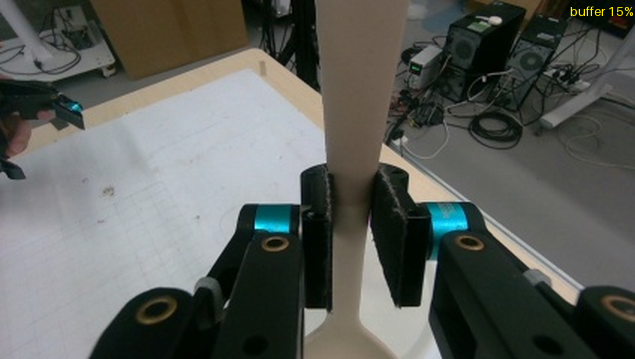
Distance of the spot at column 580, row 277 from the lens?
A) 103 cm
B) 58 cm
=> A)
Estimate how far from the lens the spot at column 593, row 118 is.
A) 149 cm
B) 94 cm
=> A)
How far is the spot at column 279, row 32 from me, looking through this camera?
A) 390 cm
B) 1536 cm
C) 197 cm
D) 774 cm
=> C)
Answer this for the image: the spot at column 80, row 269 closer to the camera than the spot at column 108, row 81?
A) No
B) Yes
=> B)
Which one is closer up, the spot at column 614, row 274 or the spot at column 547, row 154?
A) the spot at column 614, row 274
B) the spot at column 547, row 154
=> A)
